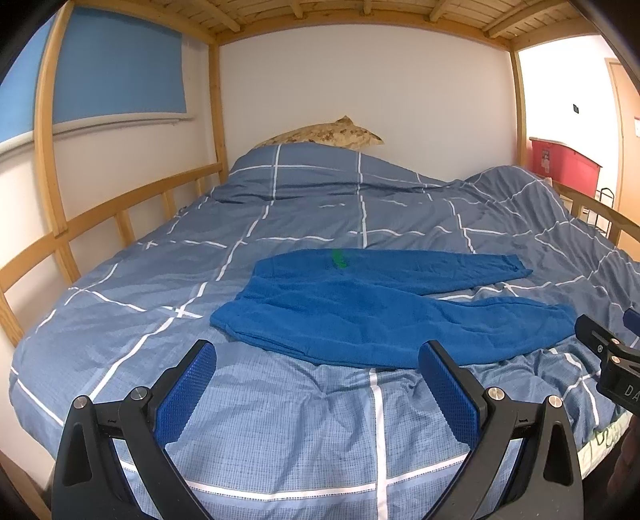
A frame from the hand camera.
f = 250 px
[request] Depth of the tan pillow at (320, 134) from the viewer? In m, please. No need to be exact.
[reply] ~0.92 m.
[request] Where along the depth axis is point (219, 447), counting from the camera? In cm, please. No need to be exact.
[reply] ~16 cm.
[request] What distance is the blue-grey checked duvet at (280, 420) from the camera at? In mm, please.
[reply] ~201 mm.
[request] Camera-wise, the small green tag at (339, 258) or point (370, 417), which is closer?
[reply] Point (370, 417).
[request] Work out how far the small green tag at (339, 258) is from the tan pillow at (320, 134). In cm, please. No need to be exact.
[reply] ~69 cm.
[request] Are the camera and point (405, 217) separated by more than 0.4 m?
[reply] Yep.
